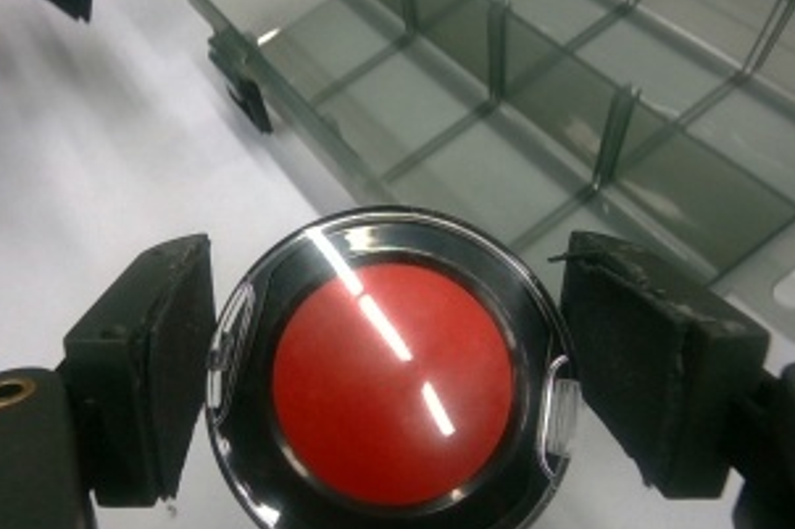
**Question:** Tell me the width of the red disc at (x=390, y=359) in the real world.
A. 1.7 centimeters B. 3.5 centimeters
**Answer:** B

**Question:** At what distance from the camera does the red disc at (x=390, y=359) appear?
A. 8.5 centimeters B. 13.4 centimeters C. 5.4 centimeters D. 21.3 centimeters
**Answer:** A

